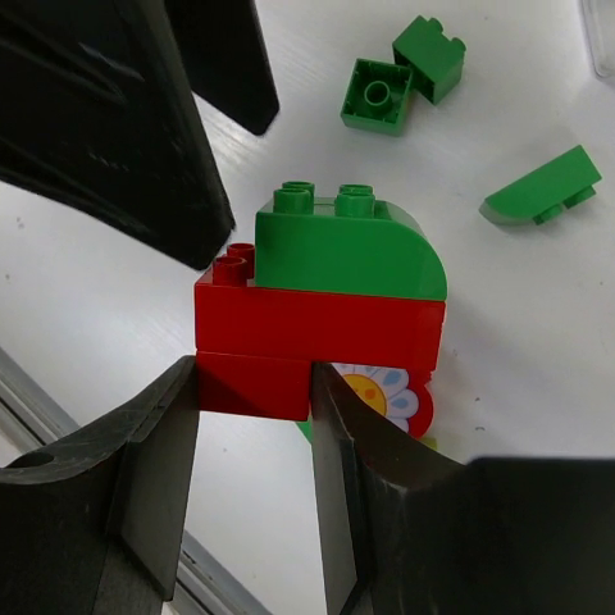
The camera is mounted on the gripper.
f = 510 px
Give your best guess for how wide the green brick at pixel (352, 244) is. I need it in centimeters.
roughly 2.8 cm
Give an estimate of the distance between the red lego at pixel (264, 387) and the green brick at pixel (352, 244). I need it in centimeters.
Around 4.5 cm, point to point.
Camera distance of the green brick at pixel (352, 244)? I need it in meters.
The green brick at pixel (352, 244) sits about 0.121 m away.
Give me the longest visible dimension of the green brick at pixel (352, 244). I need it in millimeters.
around 42 mm
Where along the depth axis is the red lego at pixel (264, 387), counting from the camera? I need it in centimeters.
I'd estimate 13.6 cm.
